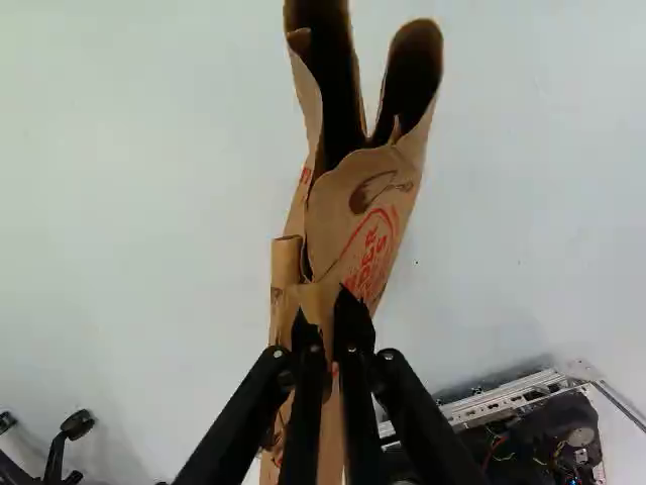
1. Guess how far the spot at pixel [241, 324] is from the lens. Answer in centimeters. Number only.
60.2
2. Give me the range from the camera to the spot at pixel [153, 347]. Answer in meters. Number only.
0.648
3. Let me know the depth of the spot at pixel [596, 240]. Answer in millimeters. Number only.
475
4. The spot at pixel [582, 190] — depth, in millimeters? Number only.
452
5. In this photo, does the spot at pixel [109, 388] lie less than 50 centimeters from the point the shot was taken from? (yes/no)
no
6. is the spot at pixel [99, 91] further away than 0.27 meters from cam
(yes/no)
yes
